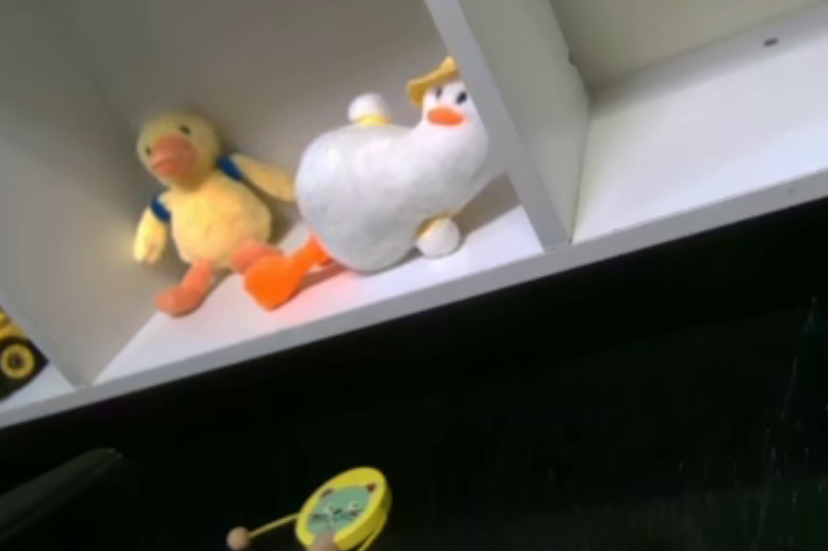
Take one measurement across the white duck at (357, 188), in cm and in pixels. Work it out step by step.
Actual span ~ 7.4 cm
Opposite edges: (333, 131), (389, 264)
Apparent span = sqrt((389 - 333)**2 + (264 - 131)**2) = 144 px
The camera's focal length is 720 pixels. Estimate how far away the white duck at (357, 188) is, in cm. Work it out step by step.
Depth = focal length * actual span / apparent span = 720 * 7.4 / 144 = 37.0 cm
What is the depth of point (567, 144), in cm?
36.7
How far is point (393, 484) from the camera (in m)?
0.370
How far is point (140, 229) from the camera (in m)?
0.489
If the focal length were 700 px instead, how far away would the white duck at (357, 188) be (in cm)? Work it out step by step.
Depth = focal length * actual span / apparent span = 700 * 7.4 / 144 = 36.0 cm
